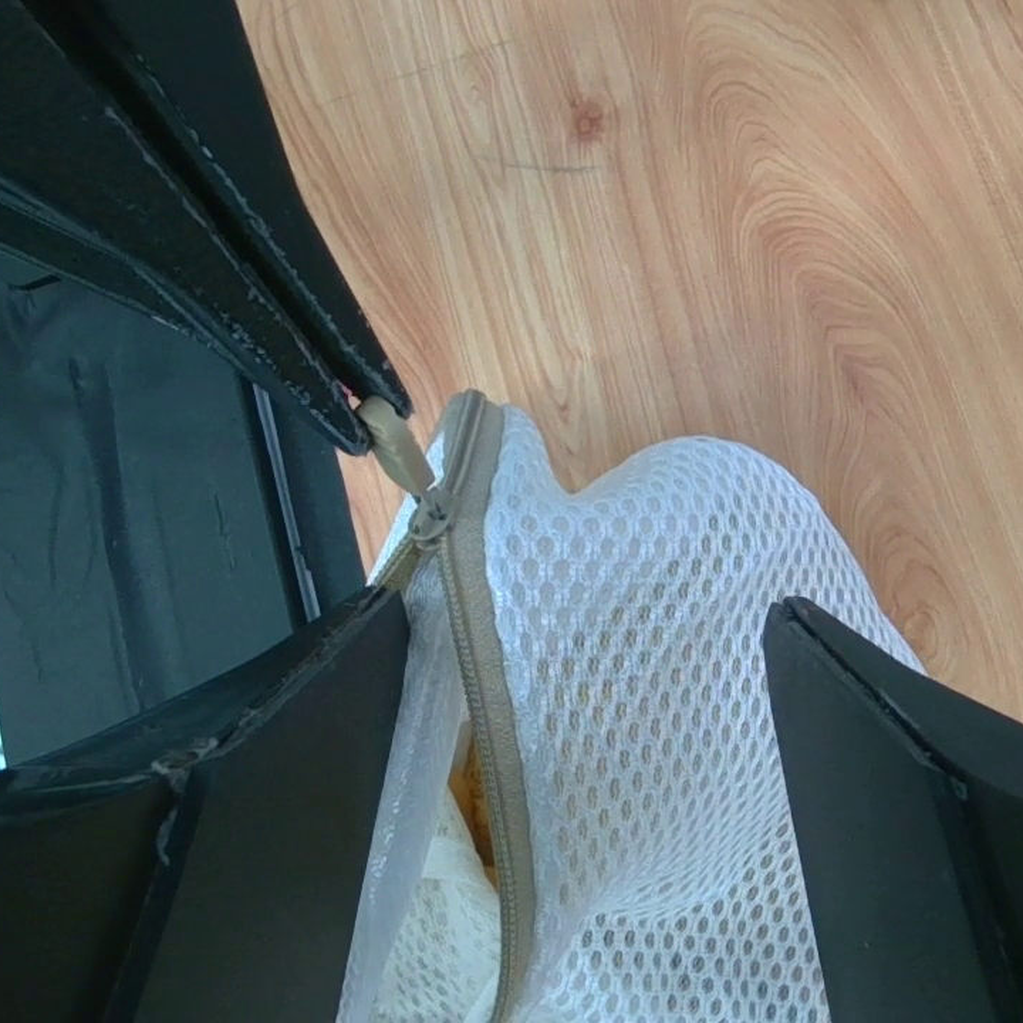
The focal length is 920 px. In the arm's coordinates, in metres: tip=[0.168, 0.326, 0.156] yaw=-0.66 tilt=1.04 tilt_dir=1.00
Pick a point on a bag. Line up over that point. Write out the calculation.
Bag: at (590, 594)
Going straight down, the gripper lands at: (578, 613)
Offset right in the image ≈ 0.001 m
Offset up in the image ≈ 0.003 m
Image right, in the arm's axes = (cos(yaw), sin(yaw)) = (cos(-0.66), sin(-0.66)) = (0.790, -0.613)
Image up, in the arm's axes = (-sin(yaw), cos(yaw)) = (0.613, 0.790)
Move = offset right × image right + offset up × image up = 0.001 × (0.790, -0.613) + 0.003 × (0.613, 0.790) = (0.003, 0.002) m
New position = tip + move = (0.168, 0.326) + (0.003, 0.002) = (0.171, 0.328) m
Distance to move = √(0.003² + 0.002²) = 0.004 m
Lined up before the move (within 0.02 m)? 0.004 < 0.02, so yes
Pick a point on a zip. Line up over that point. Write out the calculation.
Zip: at (445, 534)
Going straight down, the gripper lands at: (578, 613)
Offset right in the image ≈ -0.018 m
Offset up in the image ≈ 0.012 m
Image right, in the arm's axes = (cos(yaw), sin(yaw)) = (cos(-0.66), sin(-0.66)) = (0.790, -0.613)
Image up, in the arm's axes = (-sin(yaw), cos(yaw)) = (0.613, 0.790)
Move = offset right × image right + offset up × image up = -0.018 × (0.790, -0.613) + 0.012 × (0.613, 0.790) = (-0.007, 0.021) m
New position = tip + move = (0.168, 0.326) + (-0.007, 0.021) = (0.161, 0.347) m
Distance to move = √((-0.007)² + 0.021²) = 0.022 m
Lined up before the move (within 0.02 m)? 0.022 ≥ 0.02, so no
